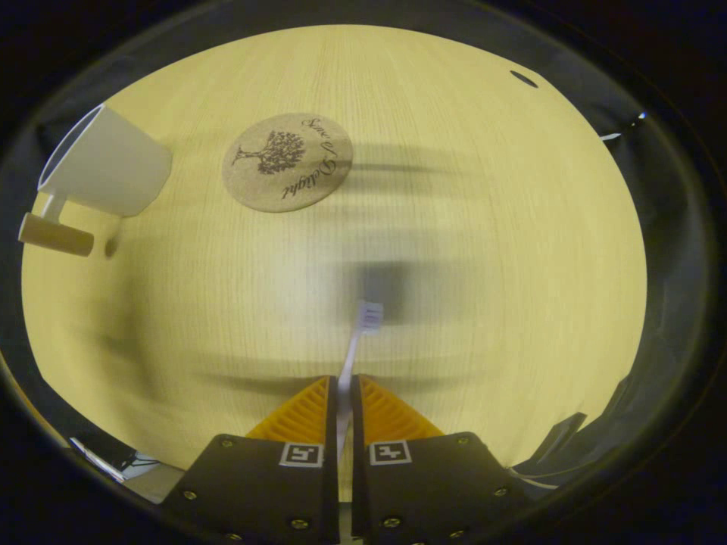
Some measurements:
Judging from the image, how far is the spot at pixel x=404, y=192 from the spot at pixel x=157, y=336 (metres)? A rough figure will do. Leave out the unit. 0.21
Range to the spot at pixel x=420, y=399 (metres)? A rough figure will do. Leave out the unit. 0.14
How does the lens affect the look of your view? The wide-angle view is strongly curved, with dark, rounded edges around the picture.
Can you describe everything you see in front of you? My gripper, with its orange fingers, is holding a white toothbrush with the bristled end pointing away from me. Ahead, on a pale wood-grain tabletop, there is a round brown coaster printed with a tree and lettering. To its left is a white cup with a wood-coloured handle grip.
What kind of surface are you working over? A light wood-grain tabletop
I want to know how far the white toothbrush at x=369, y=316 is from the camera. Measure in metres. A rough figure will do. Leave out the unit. 0.14
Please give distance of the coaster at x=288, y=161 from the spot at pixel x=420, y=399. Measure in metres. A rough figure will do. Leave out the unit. 0.20
